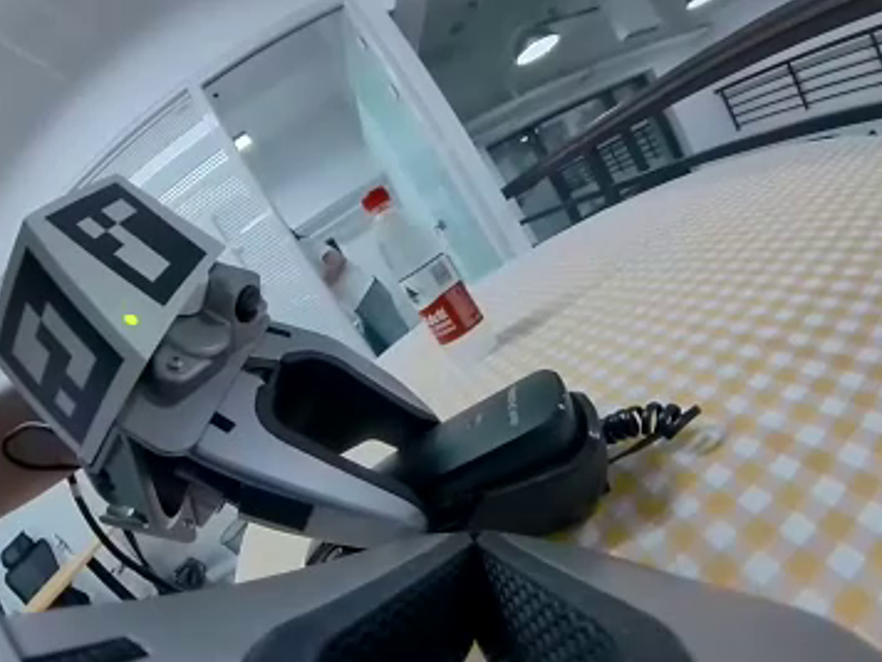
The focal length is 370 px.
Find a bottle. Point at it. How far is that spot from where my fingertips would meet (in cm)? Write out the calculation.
Where the fingertips would meet: at (454, 525), depth ≈ 10.7 cm
Bottle: at (419, 264), depth ≈ 39.5 cm
Forward = object depth − fingertip depth = 39.5 − 10.7 = 28.8 cm
Right of the fingertips ≈ -5.6 cm
Down from the fingertips ≈ -14.6 cm
Straight-line distance = √(forward² + right² + down²) = √(28.8² + (-5.6)² + (-14.6)²) = 32.8 cm
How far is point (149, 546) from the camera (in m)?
1.784
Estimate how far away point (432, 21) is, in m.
3.338
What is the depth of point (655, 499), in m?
0.148
